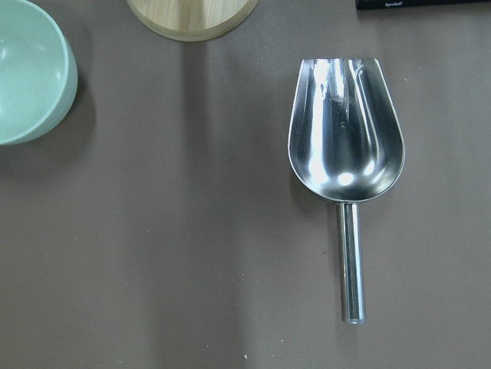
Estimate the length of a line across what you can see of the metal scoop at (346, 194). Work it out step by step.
Physical size ≈ 23.3 cm
Edges: (346, 58), (346, 321)
Size in pixels = 321 − 58 = 263 px
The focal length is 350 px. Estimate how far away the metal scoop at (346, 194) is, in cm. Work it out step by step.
Distance from the camera = focal length × physical size ÷ size in pixels = 350 × 23.3 ÷ 263 = 31.0 cm
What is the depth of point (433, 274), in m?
0.326
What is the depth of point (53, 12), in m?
0.373
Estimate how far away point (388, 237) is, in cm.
33.2
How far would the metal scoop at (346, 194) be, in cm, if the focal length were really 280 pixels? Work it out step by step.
Distance from the camera = focal length × physical size ÷ size in pixels = 280 × 23.3 ÷ 263 = 24.8 cm
